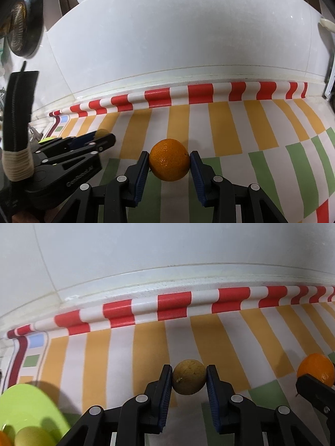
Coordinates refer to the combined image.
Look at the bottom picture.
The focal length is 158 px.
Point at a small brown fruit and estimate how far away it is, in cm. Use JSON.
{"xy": [189, 380], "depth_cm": 10.6}
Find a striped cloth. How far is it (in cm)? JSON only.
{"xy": [242, 339], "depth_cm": 17.9}
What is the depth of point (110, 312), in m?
0.162
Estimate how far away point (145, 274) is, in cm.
17.0
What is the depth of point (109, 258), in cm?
14.4
